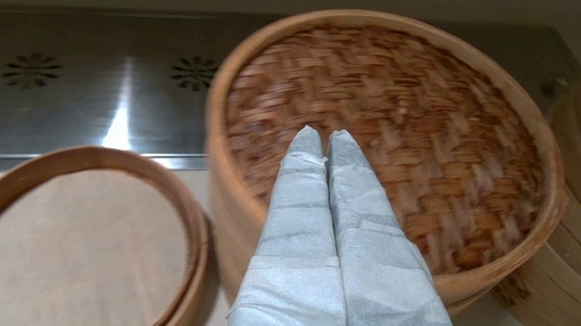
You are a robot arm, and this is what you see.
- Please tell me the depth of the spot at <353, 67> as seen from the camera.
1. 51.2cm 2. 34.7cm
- 2.
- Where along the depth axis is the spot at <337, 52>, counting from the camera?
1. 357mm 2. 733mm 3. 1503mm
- 1.
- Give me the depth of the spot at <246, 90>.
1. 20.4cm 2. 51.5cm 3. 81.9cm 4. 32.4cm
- 4.
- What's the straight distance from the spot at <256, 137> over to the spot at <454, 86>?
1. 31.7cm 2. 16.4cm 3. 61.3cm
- 2.
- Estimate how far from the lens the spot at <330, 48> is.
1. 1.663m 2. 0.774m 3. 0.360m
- 3.
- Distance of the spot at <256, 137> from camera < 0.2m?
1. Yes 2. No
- 2.
